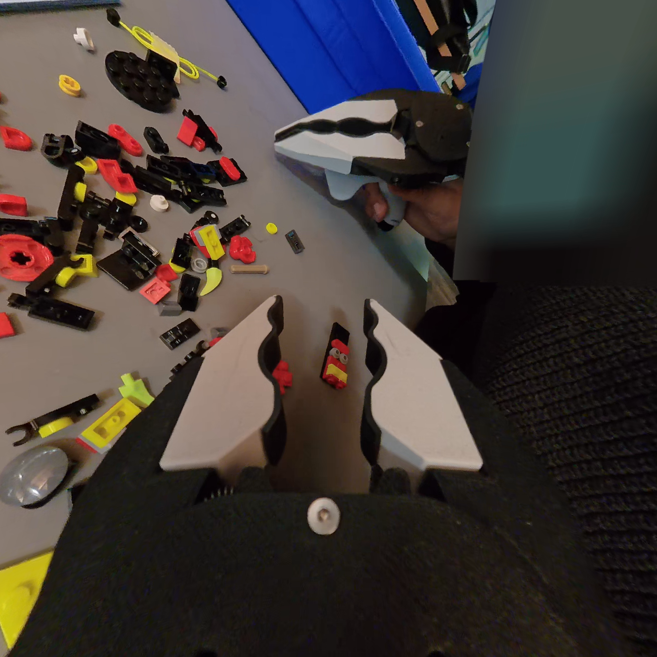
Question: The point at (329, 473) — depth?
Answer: 164mm

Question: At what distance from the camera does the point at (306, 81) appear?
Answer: 286mm

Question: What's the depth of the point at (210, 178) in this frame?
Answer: 171mm

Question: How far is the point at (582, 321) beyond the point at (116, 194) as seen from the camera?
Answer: 31mm

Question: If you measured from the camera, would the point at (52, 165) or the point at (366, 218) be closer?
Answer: The point at (52, 165)

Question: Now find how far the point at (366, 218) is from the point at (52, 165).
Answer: 268mm

